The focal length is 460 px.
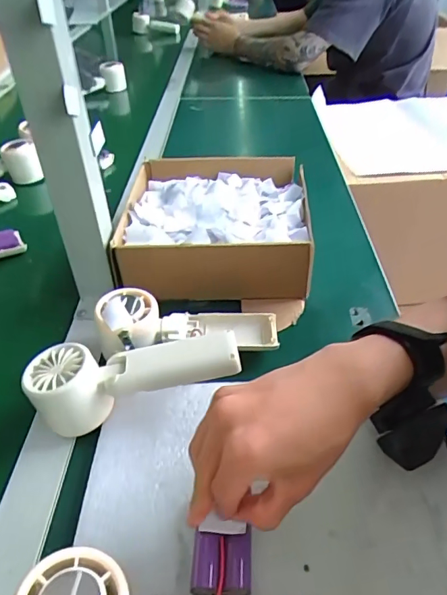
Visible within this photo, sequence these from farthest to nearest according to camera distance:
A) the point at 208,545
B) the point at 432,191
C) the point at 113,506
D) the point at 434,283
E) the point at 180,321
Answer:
the point at 434,283 → the point at 432,191 → the point at 180,321 → the point at 113,506 → the point at 208,545

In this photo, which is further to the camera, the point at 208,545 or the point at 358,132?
the point at 358,132

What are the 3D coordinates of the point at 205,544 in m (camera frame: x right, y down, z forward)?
(-0.011, 0.153, 0.283)

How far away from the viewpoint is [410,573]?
0.274 metres

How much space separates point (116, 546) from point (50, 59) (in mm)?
344

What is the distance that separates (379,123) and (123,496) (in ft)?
3.923

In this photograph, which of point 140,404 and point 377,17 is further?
point 377,17

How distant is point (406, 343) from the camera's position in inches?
12.32

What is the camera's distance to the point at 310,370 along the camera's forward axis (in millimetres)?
283

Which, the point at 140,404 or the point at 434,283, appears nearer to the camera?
the point at 140,404

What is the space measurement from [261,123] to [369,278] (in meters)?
0.681

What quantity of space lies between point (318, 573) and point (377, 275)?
32.4 cm

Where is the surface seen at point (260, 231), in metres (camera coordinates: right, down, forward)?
(0.038, -0.068, 0.463)

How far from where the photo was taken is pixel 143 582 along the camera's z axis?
28.1 centimetres

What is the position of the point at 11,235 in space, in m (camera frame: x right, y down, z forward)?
(-0.265, -0.078, 0.571)

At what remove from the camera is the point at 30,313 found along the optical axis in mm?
601

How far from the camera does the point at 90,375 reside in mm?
350

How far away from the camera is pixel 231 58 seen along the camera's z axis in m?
1.229

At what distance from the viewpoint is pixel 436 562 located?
276 mm

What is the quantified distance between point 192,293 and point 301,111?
2.596 ft

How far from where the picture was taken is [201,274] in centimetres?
46.5

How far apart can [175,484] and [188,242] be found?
23.9 centimetres

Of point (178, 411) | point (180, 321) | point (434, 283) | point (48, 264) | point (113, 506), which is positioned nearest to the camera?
point (113, 506)
